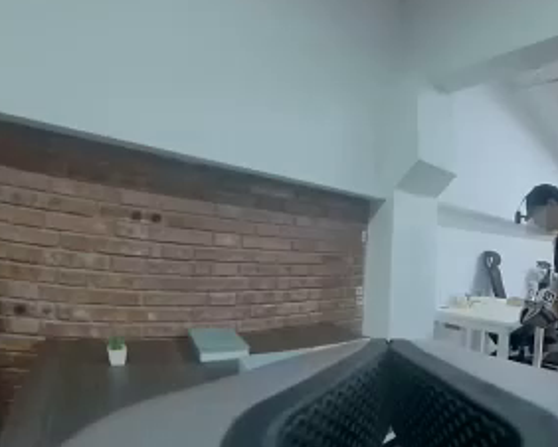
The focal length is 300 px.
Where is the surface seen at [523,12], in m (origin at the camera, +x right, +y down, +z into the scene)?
(1.100, -1.042, 0.897)

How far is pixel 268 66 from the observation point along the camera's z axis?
120.3 cm

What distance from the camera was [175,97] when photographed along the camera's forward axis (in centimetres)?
104.2

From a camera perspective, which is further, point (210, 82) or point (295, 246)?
point (295, 246)

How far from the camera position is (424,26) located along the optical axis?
1.446m

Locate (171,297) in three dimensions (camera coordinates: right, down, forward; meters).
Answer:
(-0.413, 0.278, 1.174)

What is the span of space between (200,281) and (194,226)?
21.5 cm

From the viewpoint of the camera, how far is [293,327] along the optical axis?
54.58 inches

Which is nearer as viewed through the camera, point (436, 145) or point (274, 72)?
point (274, 72)

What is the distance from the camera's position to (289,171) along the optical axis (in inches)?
49.52

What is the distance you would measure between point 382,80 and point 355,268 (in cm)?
110.1

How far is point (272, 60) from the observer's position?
121.0 cm

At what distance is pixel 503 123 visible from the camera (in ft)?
7.951

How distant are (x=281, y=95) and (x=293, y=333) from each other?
1.027 meters

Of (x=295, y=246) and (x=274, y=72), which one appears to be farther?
(x=295, y=246)

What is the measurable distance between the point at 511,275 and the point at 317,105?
288.5cm

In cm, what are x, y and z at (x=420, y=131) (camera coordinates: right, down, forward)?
(70.3, -47.6, 135.7)

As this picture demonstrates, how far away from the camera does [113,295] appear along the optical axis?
3.542ft

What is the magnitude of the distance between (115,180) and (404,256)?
1.354m

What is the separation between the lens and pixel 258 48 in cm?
117.8

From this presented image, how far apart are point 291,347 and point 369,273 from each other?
2.187ft
